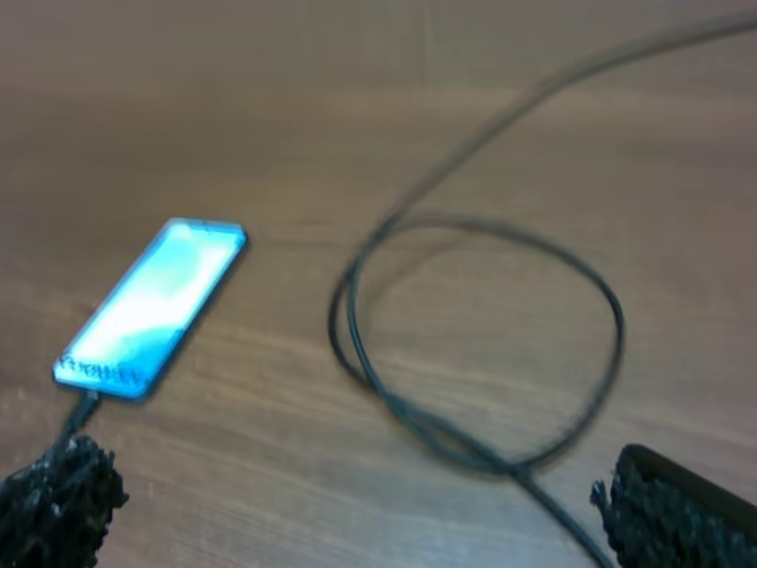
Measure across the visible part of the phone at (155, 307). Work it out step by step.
Physical size ≈ 15.9 cm
Edge pixels: (92, 388), (223, 222)
Apparent size = √((223 - 92)² + (388 - 222)²) = 211 px
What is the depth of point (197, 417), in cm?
30.4
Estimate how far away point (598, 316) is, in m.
0.321
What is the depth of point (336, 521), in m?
0.253
